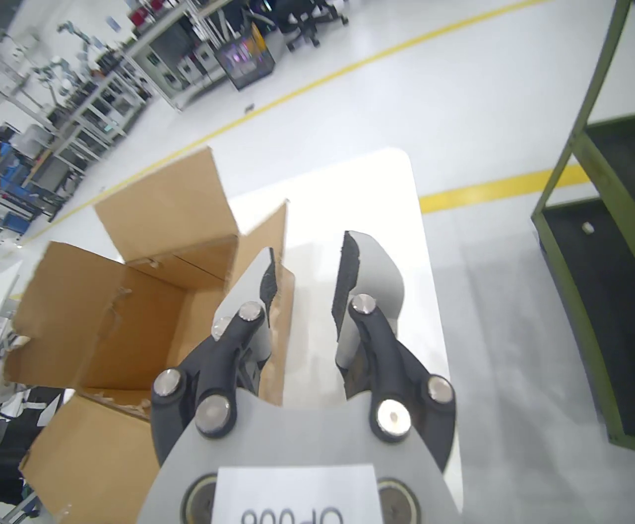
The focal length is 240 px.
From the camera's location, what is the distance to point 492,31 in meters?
1.328

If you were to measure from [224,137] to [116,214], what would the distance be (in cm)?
219.6

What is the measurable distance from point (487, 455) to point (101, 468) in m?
0.925

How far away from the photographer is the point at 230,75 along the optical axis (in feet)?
8.185

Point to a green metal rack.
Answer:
[585,237]

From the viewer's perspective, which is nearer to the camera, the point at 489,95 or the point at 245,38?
the point at 489,95

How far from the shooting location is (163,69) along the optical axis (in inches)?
113.06

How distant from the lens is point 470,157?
1.052 m

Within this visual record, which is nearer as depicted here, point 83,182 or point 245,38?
point 245,38

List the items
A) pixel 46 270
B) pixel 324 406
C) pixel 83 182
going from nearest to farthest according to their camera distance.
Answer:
pixel 324 406 → pixel 46 270 → pixel 83 182

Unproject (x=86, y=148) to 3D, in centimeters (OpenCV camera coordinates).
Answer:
(-392.1, -188.0, 400.5)

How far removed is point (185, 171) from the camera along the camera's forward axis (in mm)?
328

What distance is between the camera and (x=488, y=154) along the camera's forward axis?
1.017 m

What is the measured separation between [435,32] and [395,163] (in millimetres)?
1950

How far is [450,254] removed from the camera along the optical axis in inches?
36.11

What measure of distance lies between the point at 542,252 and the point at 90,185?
548.9cm

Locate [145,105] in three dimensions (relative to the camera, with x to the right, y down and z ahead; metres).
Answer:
(-3.151, -2.888, 4.448)

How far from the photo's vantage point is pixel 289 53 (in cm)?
247.2
